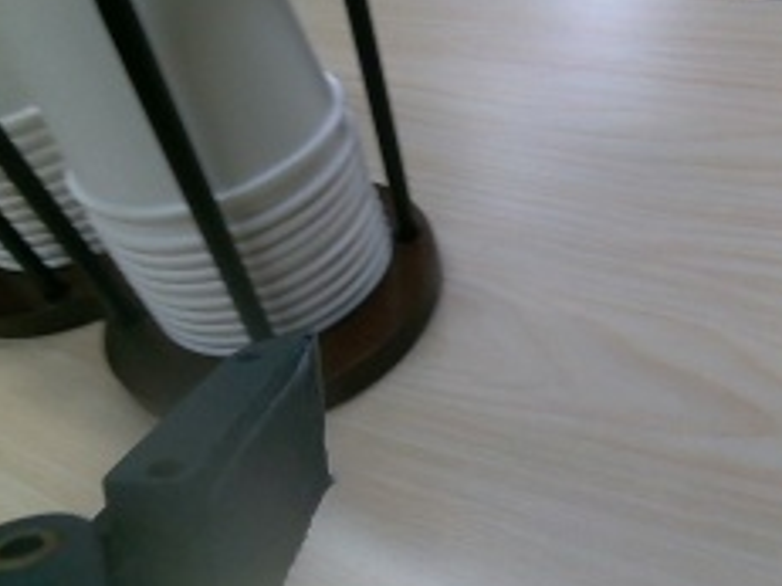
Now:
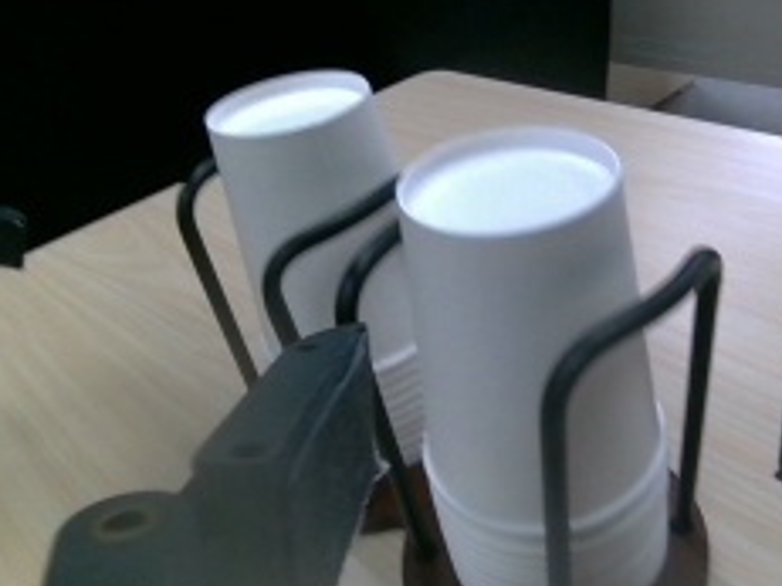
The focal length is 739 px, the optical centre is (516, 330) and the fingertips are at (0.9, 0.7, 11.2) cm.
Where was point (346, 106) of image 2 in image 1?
out of view
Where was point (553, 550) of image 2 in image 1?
[209, 234]
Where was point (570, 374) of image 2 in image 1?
out of view
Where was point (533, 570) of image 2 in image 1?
[206, 271]
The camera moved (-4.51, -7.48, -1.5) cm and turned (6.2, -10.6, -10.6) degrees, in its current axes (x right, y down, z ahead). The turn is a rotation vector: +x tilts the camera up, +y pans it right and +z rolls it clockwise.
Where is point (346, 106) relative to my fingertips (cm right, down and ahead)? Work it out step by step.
In image 1: out of view, so can't triangulate
Depth by eye ≈ 22.8 cm
Right of the camera = (x - centre x) * depth / focal length = (346 - 516) * 22.8 / 739 = -5.2 cm
Down from the camera = (y - centre y) * depth / focal length = (106 - 330) * 22.8 / 739 = -6.9 cm
From the fingertips = (right, down, depth) - fingertips = (-5.2, -6.9, 22.8) - (0.9, 0.7, 11.2) = (-6.1, -7.6, 11.6) cm
Between the fingers? no
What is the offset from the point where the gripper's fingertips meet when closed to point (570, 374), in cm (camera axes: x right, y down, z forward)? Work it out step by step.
In image 1: out of view, so can't triangulate
Depth by eye ≈ 15.6 cm
Right of the camera = (x - centre x) * depth / focal length = (570 - 516) * 15.6 / 739 = 1.1 cm
Down from the camera = (y - centre y) * depth / focal length = (374 - 330) * 15.6 / 739 = 0.9 cm
From the fingertips = (right, down, depth) - fingertips = (1.1, 0.9, 15.6) - (0.9, 0.7, 11.2) = (0.2, 0.2, 4.4) cm
Between the fingers? no
